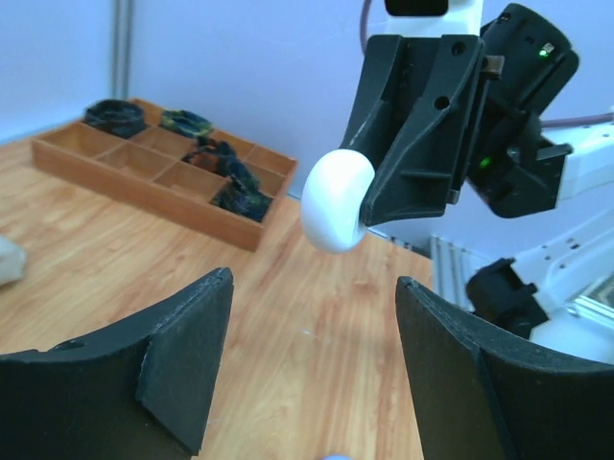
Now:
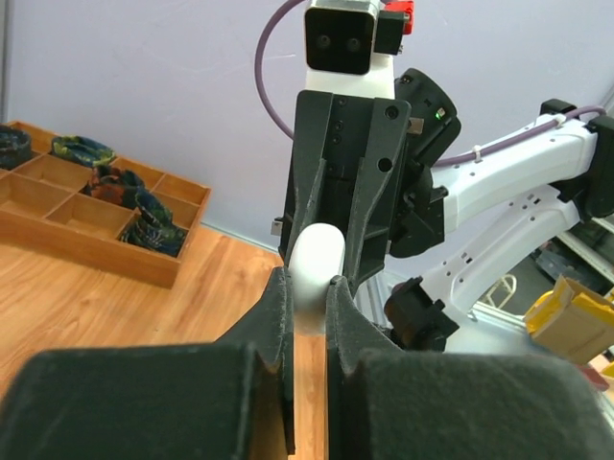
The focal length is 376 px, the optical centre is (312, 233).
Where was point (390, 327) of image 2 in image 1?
[472, 309]
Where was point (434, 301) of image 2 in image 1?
[525, 284]
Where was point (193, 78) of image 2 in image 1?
[285, 51]
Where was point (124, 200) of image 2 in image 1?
[217, 168]
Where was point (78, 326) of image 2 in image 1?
[174, 276]
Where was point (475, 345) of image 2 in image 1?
[570, 342]
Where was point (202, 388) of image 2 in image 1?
on the gripper
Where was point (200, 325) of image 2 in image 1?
[279, 287]
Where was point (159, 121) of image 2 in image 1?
[253, 95]
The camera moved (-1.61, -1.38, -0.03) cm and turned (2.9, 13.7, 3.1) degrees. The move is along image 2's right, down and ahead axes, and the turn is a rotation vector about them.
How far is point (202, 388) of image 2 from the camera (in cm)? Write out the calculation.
Same point in image 1: it moves with the camera, so can't triangulate
Depth ≈ 3.9 cm
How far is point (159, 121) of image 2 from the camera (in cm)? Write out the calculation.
Same point in image 1: (253, 95)
Lens distortion: small
Corrected for the turn = (253, 95) rotated by (-2.9, -13.7, -3.1) degrees = (150, 113)
Disparity in x = 150 − 159 = -9 px, too small to triangulate
Depth ≈ 69.9 cm
